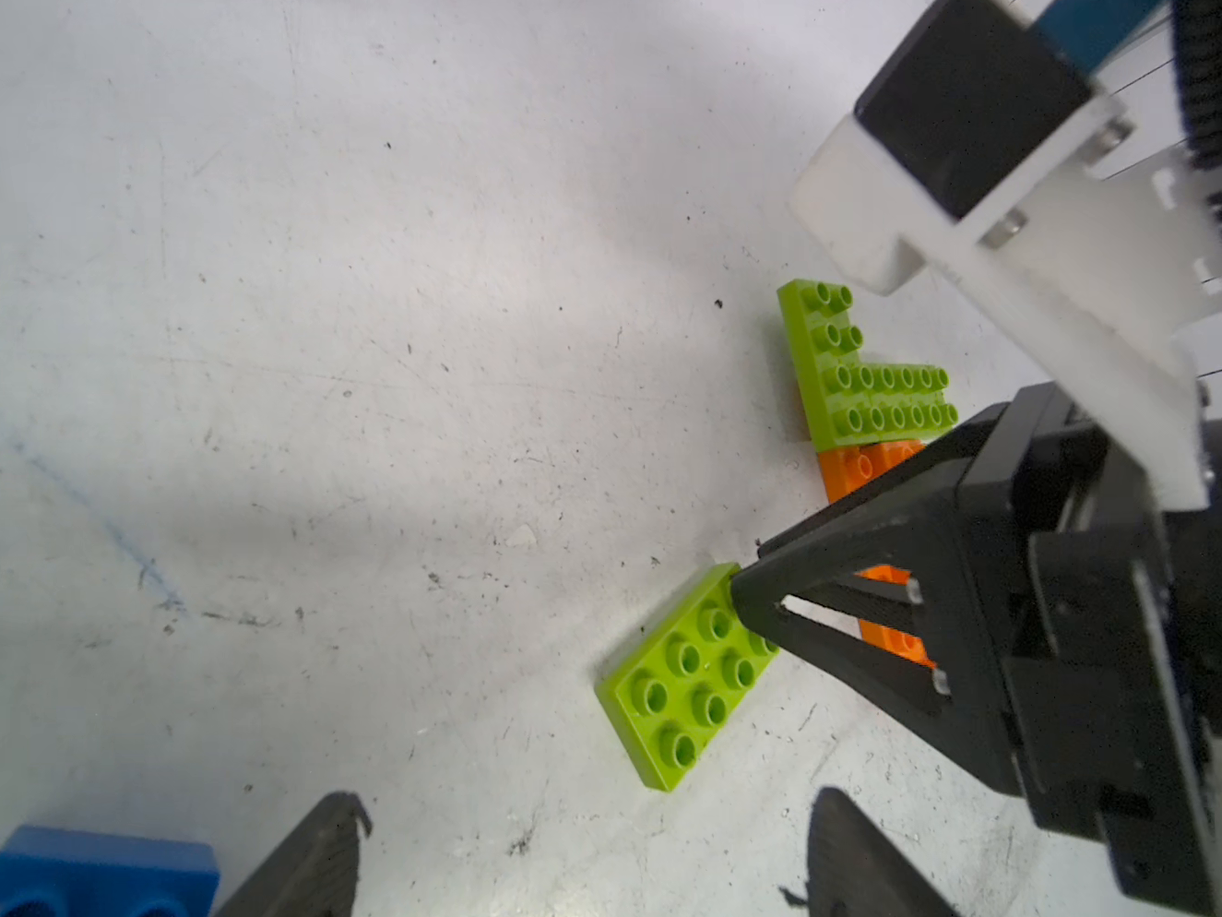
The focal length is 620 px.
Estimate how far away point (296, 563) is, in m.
0.14
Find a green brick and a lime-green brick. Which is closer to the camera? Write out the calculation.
Green brick: at (870, 404), depth ~ 24.8 cm
Lime-green brick: at (691, 673), depth ~ 17.6 cm
Comparison: 17.6 < 24.8
Answer: lime-green brick
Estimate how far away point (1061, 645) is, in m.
0.10
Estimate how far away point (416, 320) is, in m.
0.17
